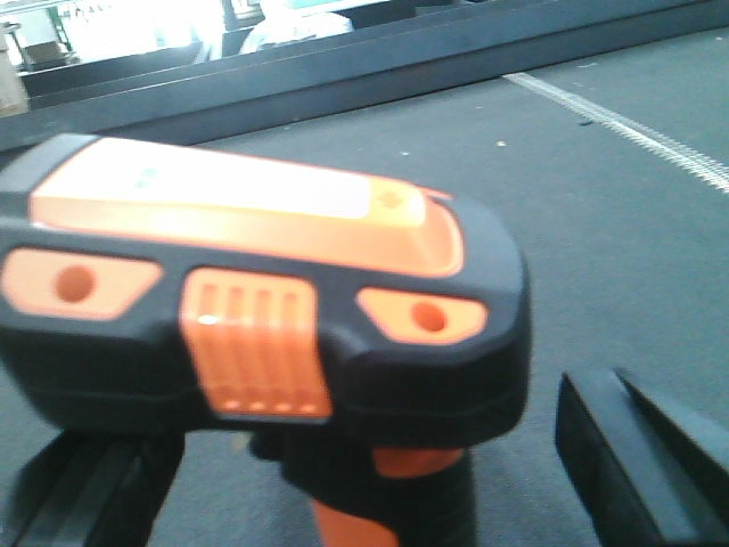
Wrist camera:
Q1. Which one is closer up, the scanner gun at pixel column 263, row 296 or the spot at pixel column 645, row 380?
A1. The scanner gun at pixel column 263, row 296, it seems.

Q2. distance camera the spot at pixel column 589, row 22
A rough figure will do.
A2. Looks like 74 centimeters.

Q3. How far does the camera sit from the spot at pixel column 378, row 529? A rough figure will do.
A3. Depth: 14 centimeters.

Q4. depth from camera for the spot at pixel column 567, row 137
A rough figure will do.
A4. Its depth is about 55 centimeters.

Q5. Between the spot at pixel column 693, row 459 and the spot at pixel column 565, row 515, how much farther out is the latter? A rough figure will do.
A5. The spot at pixel column 565, row 515 sits 15 centimeters further back.

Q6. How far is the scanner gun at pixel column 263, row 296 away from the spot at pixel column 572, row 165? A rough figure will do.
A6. roughly 46 centimeters

